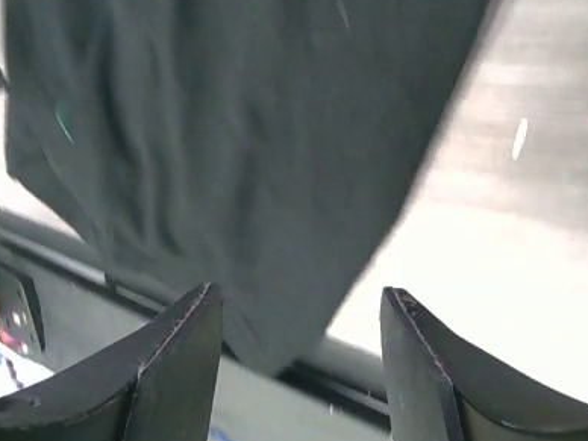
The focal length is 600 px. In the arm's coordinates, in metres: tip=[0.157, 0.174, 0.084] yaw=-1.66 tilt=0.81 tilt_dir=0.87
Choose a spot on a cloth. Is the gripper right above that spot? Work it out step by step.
Cloth: pixel (241, 35)
Where the gripper would land: (437, 209)
Gap right in the picture ~ -0.075 m
Gap up in the picture ~ 0.050 m
Picture right, in the arm's axes = (cos(yaw), sin(yaw)) = (cos(-1.66), sin(-1.66)) = (-0.089, -0.996)
Picture up, in the arm's axes = (-sin(yaw), cos(yaw)) = (0.996, -0.089)
Move = gap right * picture right + gap up * picture up = -0.075 * (-0.089, -0.996) + 0.050 * (0.996, -0.089) = (0.056, 0.070) m
New position = tip + move = (0.157, 0.174) + (0.056, 0.070) = (0.213, 0.244) m
Distance to move = sqrt(0.056**2 + 0.070**2) = 0.090 m
Lined up (within 0.02 m)? 0.090 >= 0.02, so no
